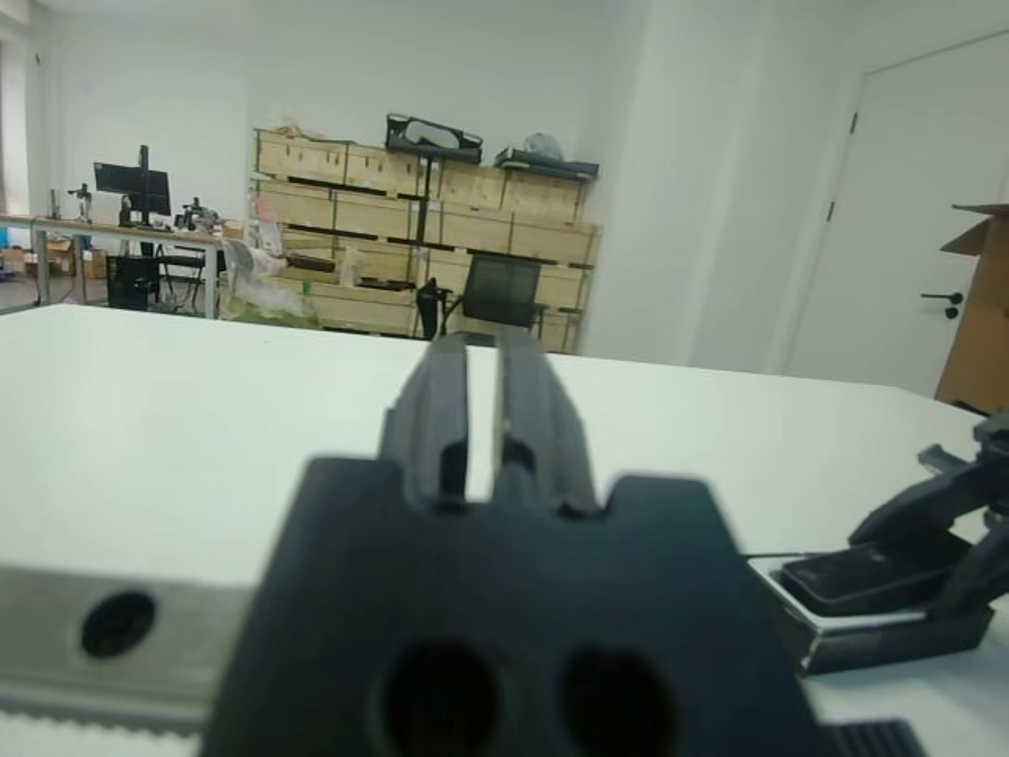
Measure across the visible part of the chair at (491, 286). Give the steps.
True size ~ 42.2 cm
Opposite edges: (491, 254), (491, 320)
Size in the image = 320 - 254 = 66 px
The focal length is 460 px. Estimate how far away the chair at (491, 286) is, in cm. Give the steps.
Distance = focal length * true size / size in the image = 460 * 42.2 / 66 = 294.1 cm
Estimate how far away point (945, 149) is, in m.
2.17
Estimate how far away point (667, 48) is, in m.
2.79
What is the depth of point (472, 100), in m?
3.31
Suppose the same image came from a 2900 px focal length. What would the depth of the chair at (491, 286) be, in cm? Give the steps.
Distance = focal length * true size / size in the image = 2900 * 42.2 / 66 = 1854.2 cm
